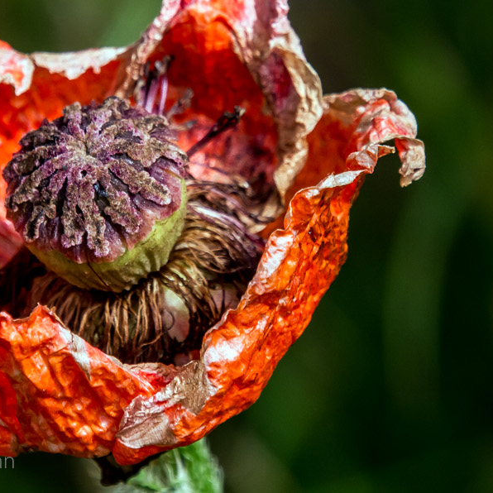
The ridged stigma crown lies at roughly 0.169 m from the camera.
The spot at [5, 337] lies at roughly 0.155 m from the camera.
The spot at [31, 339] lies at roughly 0.156 m from the camera.
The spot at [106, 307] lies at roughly 0.180 m from the camera.
